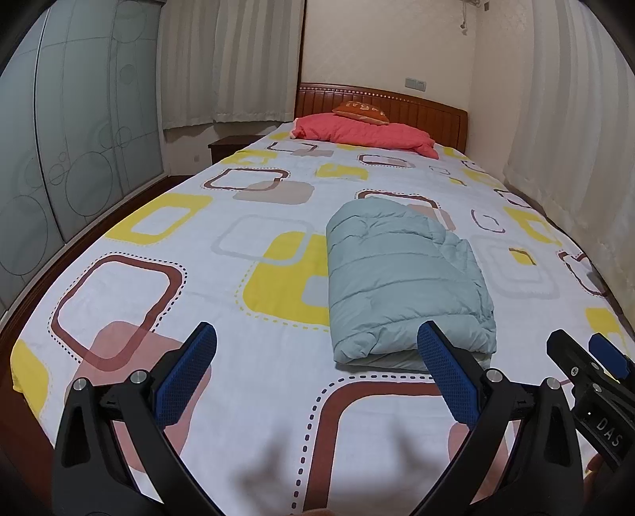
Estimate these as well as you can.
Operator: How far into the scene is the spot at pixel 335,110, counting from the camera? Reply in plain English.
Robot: The depth is 1.35 metres.
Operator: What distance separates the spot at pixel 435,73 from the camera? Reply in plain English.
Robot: Maybe 1.35 metres.
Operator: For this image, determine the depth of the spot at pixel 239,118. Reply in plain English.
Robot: Roughly 1.69 metres from the viewpoint.
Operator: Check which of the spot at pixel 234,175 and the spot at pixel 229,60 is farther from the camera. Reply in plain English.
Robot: The spot at pixel 229,60 sits farther back.
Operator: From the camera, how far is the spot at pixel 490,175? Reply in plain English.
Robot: Looks like 1.22 metres.
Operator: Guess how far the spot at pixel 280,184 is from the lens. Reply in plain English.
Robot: Maybe 0.68 metres.
